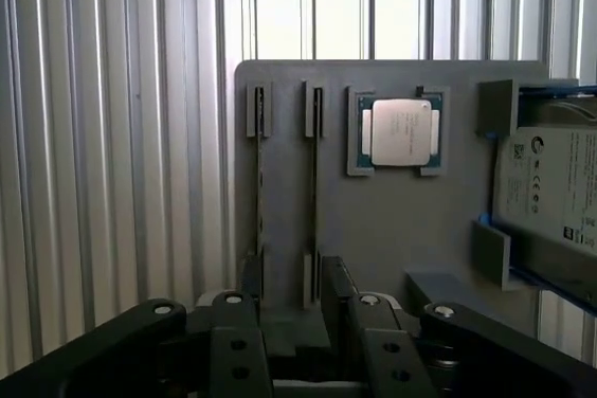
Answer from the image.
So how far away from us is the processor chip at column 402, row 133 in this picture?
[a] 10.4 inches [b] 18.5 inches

[a]

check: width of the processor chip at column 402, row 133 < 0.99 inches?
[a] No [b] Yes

[a]

